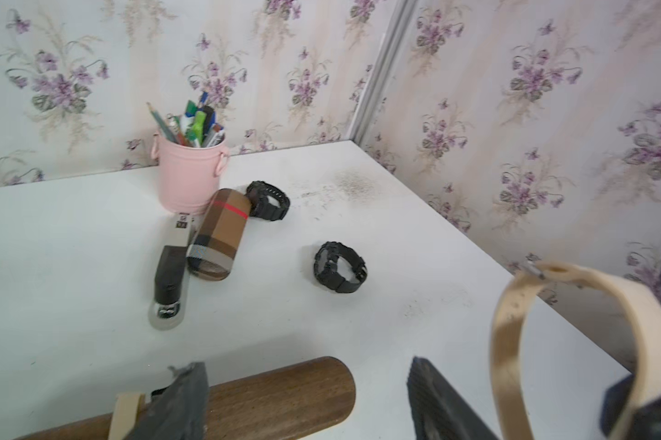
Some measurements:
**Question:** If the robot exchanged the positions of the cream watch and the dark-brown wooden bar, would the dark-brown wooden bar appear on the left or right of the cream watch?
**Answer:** Right.

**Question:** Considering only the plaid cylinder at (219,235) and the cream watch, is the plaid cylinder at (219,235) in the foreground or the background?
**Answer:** The background.

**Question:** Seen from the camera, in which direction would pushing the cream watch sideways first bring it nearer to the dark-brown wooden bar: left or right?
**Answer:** Left.

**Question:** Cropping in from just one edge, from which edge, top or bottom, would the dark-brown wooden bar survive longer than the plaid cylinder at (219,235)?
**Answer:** Top.

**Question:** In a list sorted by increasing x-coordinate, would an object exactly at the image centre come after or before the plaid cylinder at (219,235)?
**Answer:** After.

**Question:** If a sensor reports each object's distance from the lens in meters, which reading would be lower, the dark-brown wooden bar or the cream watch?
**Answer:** The cream watch.

